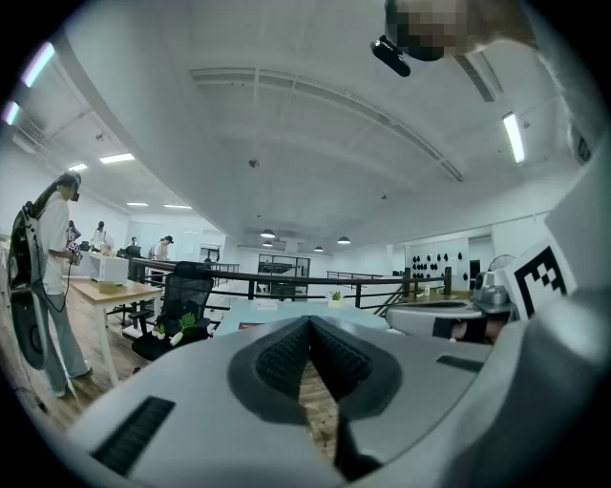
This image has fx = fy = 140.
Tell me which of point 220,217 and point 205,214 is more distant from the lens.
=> Point 220,217 is deeper.
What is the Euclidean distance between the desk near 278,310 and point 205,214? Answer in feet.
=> ~10.6ft
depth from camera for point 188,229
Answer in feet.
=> Maybe 15.4ft.
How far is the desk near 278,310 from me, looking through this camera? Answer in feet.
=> 3.7ft or so.
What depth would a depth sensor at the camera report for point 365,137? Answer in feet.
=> Approximately 7.5ft.
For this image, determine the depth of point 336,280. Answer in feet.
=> Estimated at 5.9ft.
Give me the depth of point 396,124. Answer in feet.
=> It's roughly 5.5ft from the lens.
